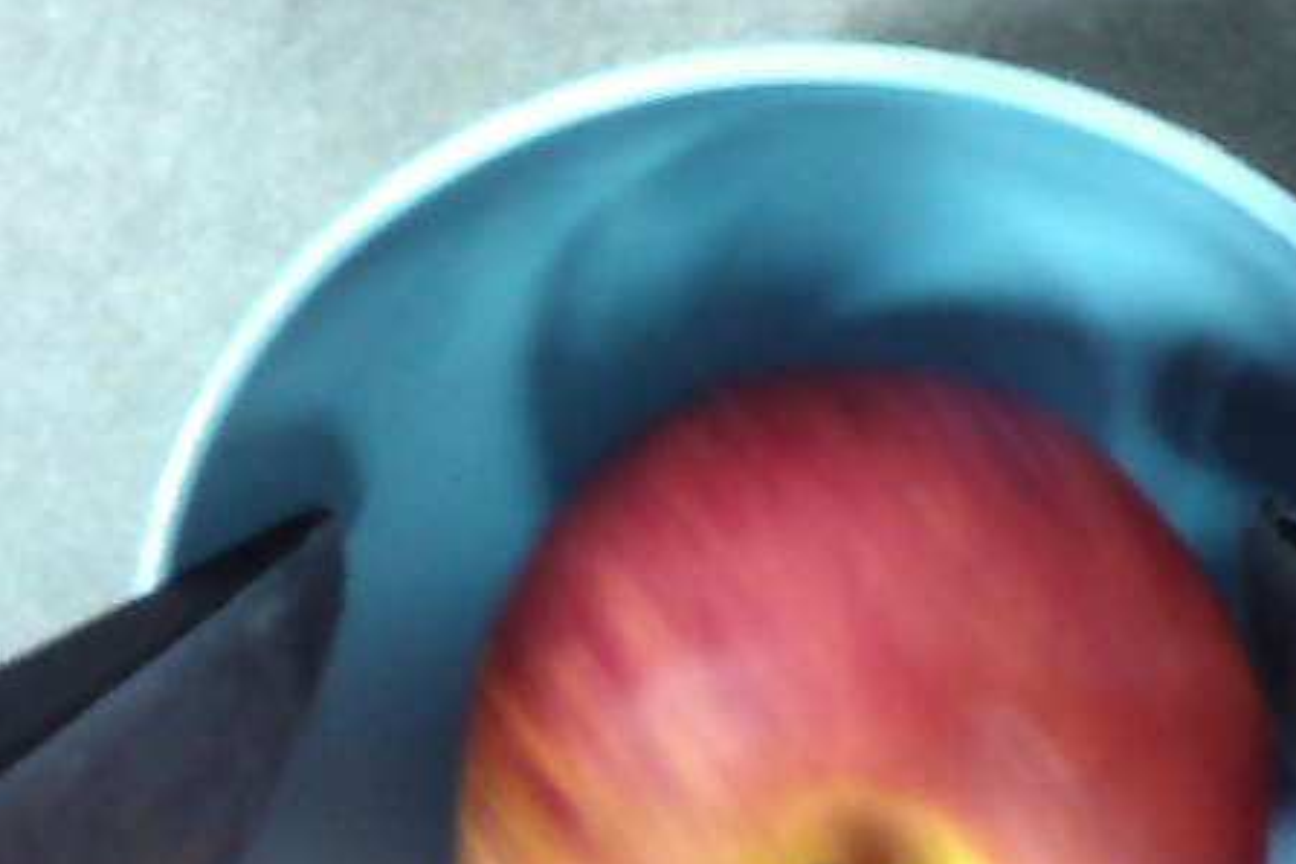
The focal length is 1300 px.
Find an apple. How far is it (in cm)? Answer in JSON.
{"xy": [865, 630], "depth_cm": 9.1}
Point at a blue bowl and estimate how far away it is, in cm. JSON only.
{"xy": [659, 230], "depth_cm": 13.8}
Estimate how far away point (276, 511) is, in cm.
12.1
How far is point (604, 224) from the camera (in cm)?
13.3
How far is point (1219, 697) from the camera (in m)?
0.10
